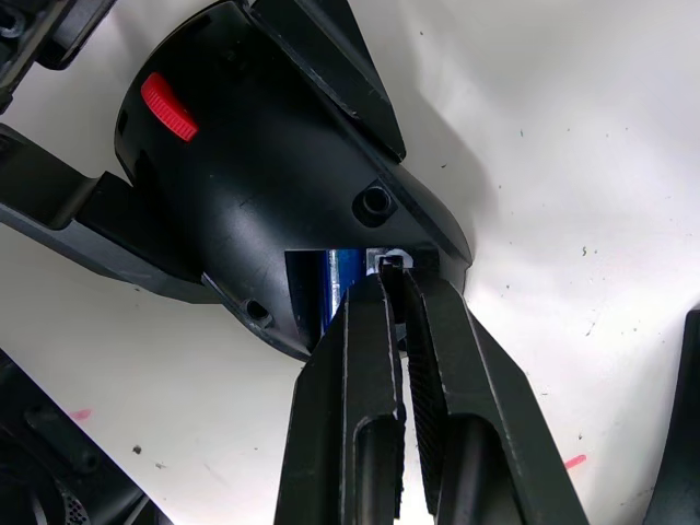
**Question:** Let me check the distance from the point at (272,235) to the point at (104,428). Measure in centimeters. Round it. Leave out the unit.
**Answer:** 12

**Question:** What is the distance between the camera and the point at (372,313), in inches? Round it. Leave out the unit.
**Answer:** 3

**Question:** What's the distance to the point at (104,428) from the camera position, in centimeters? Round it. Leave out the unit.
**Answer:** 16

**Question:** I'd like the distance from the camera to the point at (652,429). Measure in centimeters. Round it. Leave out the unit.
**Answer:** 13

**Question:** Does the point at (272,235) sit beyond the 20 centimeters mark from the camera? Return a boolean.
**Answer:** false

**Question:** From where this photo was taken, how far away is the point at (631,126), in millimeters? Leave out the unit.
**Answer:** 109

